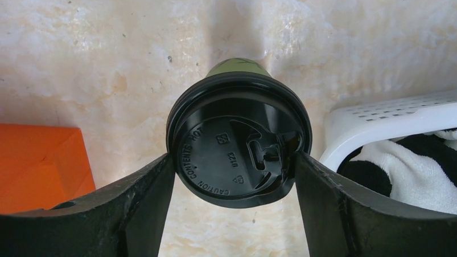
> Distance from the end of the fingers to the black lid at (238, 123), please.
Approximately 1.1 inches.
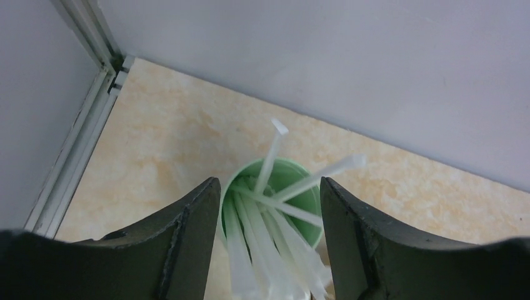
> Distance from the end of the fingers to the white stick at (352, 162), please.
Approximately 4.7 inches.
